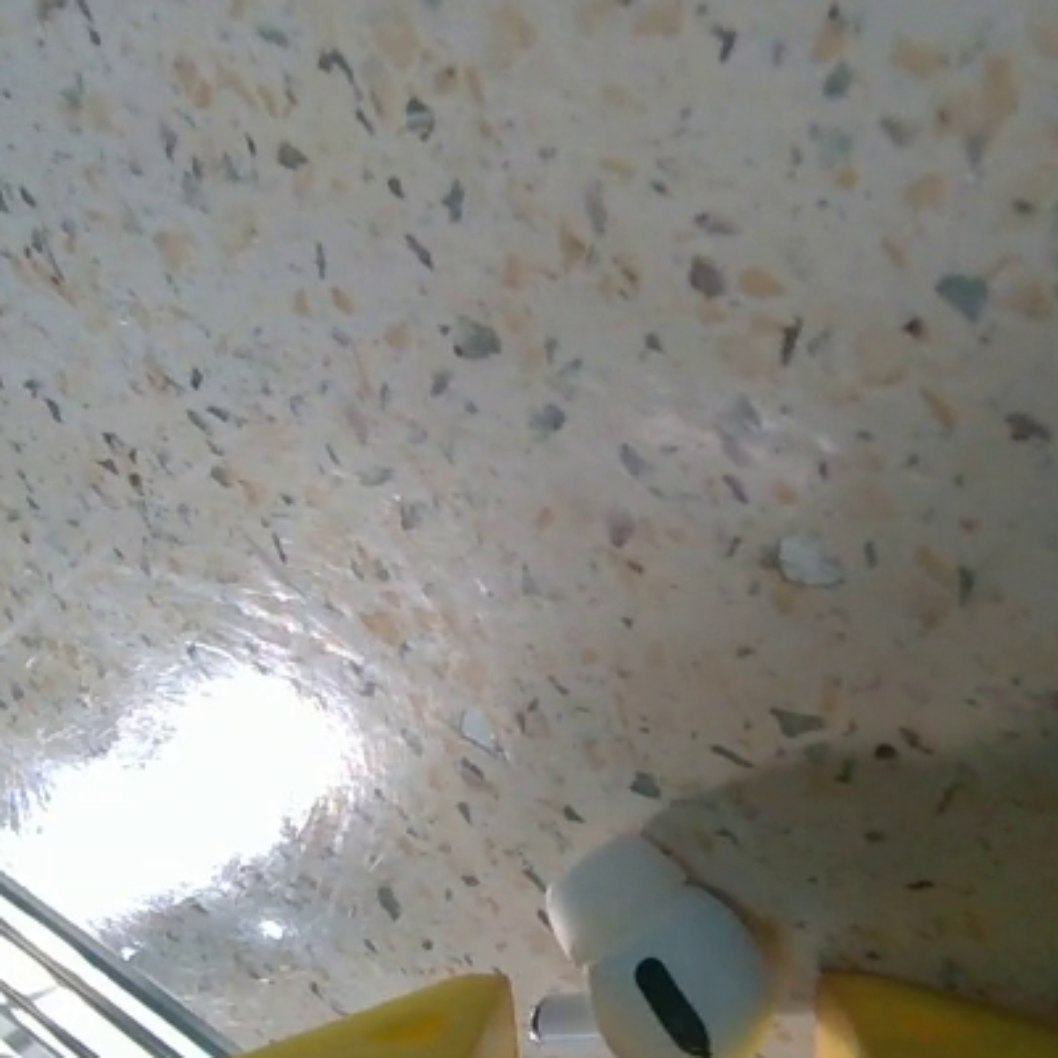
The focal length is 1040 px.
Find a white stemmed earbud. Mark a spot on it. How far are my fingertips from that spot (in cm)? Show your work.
Where the fingertips would meet: at (668, 1027), depth ~ 9.3 cm
White stemmed earbud: at (655, 990), depth ~ 8.7 cm
Ahead = object depth - fingertip depth = 8.7 - 9.3 = -0.6 cm
Right of the fingertips ~ -0.1 cm
Down from the fingertips ~ -0.5 cm
Total distance = sqrt(ahead**2 + right**2 + down**2) = sqrt((-0.6)**2 + (-0.1)**2 + (-0.5)**2) = 0.8 cm
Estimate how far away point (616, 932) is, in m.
0.091
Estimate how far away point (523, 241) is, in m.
0.072
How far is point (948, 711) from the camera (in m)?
0.071
